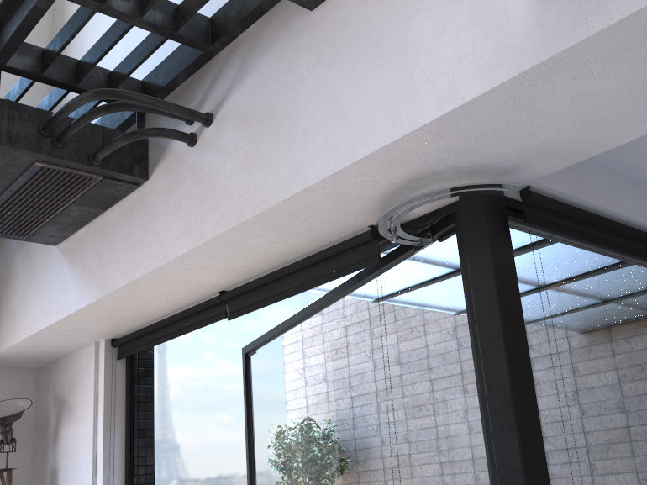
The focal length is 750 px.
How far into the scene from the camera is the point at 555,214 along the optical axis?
2.65 meters

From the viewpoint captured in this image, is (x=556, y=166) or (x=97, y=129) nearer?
(x=556, y=166)

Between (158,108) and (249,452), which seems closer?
(158,108)

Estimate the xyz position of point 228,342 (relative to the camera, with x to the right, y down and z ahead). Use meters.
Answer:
(-5.51, 5.78, 43.05)

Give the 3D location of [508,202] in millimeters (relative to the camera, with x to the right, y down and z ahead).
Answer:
(645, -137, 2587)

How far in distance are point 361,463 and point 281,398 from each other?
991 mm

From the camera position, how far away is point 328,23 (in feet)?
8.02

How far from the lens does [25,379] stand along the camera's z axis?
486cm

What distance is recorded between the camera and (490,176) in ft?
7.91

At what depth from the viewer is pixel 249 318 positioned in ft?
143

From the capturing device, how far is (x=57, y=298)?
3811 millimetres

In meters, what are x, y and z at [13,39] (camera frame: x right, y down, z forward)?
(-1.15, -0.75, 2.78)

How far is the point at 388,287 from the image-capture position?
3067 millimetres

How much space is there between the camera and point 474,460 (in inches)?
96.7

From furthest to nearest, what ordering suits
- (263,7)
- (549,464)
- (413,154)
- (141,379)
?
(141,379), (263,7), (549,464), (413,154)

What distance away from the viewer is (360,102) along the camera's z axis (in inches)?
88.8

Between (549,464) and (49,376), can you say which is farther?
(49,376)

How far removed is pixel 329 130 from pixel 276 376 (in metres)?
2.14

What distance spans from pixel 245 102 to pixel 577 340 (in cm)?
149

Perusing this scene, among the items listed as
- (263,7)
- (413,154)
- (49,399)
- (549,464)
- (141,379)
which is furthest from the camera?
(49,399)

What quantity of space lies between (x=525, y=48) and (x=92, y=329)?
2.95 m

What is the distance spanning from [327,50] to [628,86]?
95 centimetres

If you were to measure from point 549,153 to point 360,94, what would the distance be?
61 centimetres
